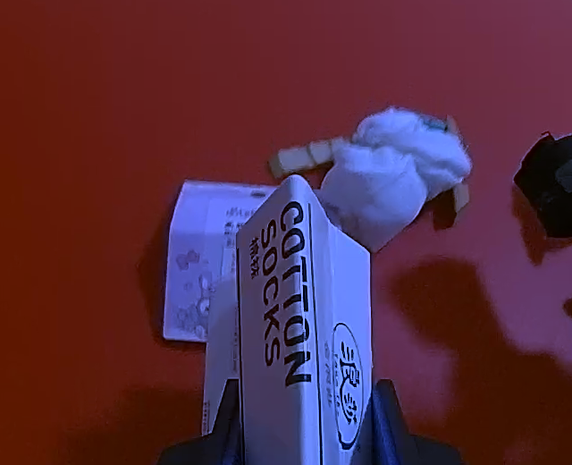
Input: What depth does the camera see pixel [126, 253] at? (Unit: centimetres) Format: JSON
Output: {"value_cm": 21.4}
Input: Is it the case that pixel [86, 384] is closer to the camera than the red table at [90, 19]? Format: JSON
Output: {"value": true}
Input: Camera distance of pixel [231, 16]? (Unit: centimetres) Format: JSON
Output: {"value_cm": 30.2}
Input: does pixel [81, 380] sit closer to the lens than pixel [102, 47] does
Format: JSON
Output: {"value": true}
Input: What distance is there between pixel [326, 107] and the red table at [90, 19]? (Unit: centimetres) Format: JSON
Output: {"value_cm": 15.0}
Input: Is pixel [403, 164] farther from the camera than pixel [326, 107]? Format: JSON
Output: {"value": false}
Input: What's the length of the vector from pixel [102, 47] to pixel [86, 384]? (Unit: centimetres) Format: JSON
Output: {"value_cm": 18.4}
